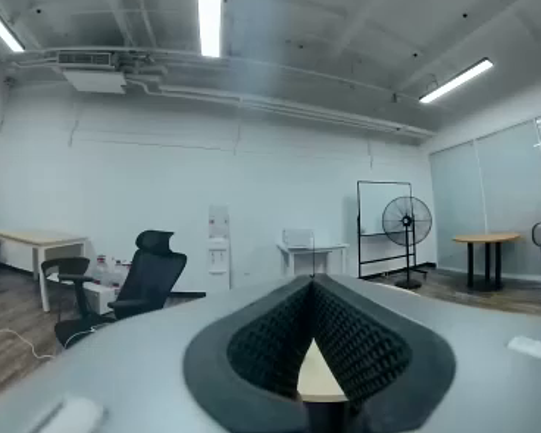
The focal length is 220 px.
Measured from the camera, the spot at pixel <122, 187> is 2.8 metres away.
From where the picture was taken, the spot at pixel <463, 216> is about 3.0 metres away.
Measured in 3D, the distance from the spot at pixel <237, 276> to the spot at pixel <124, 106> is 2.9 metres.
